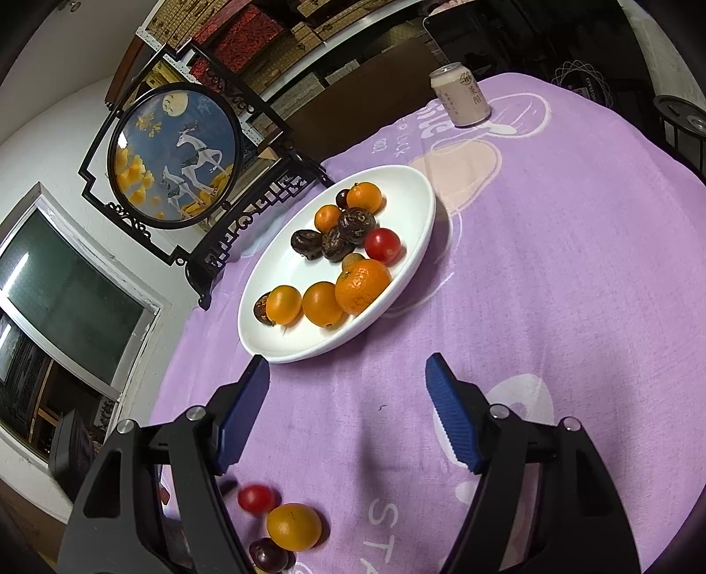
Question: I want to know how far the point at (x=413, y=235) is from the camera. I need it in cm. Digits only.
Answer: 23.8

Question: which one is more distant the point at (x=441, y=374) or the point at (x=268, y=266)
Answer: point at (x=268, y=266)

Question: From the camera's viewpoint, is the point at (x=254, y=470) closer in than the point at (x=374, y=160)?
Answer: yes

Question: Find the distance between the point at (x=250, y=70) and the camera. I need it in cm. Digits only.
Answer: 82.3

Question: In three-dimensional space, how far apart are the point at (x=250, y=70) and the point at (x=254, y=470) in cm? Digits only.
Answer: 130.3

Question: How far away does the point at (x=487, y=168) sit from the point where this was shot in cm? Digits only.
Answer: 23.2

